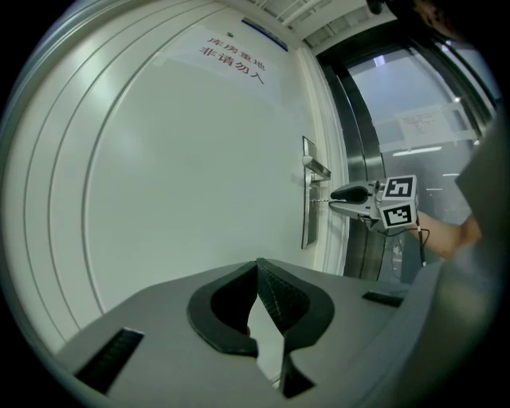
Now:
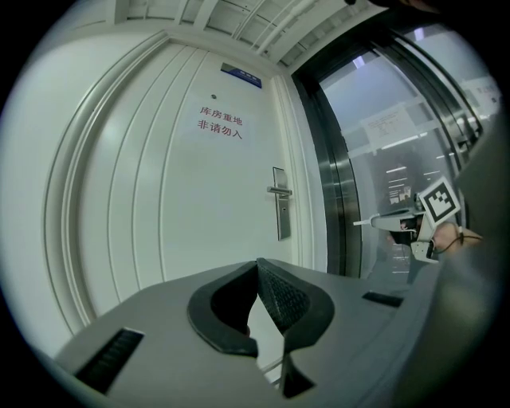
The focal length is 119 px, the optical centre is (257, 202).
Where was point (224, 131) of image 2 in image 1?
[238, 67]
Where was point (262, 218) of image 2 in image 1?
[285, 212]
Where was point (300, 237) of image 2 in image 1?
[329, 245]
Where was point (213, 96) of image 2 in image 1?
[230, 34]
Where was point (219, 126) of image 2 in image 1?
[232, 59]
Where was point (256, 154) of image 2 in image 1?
[282, 110]
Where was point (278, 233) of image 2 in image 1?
[303, 235]
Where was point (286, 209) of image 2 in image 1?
[316, 203]
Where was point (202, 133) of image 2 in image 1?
[206, 60]
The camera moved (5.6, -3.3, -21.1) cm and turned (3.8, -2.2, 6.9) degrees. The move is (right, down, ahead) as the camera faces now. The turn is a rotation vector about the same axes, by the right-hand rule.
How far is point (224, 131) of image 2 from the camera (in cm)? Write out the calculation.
In image 1: (238, 67)
Lens distortion: too large to triangulate
Depth ≈ 43.9 cm
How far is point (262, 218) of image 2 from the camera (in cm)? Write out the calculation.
In image 1: (285, 212)
Lens distortion: small
Without the rotation = (285, 212) rotated by (-3.8, 2.2, -6.9) degrees = (292, 216)
Parallax in x = 292 - 262 = 30 px
Pixels from centre = 292 - 257 = 35 px
Depth = (focal length · move right - pixels from centre · move ahead) / parallax = (119 · 5.6 - 35 · (-21.1)) / 30 = (666.4 - (-738.5)) / 30 = 1404.9 / 30 = 46.8 cm
